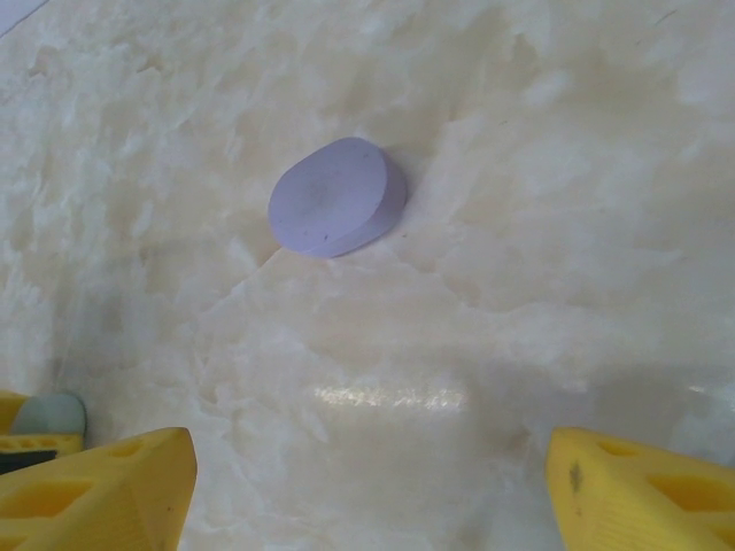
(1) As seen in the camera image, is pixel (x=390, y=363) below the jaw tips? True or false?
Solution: False
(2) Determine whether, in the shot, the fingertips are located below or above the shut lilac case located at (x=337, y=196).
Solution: Below
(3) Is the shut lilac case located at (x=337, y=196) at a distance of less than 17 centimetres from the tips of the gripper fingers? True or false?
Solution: True
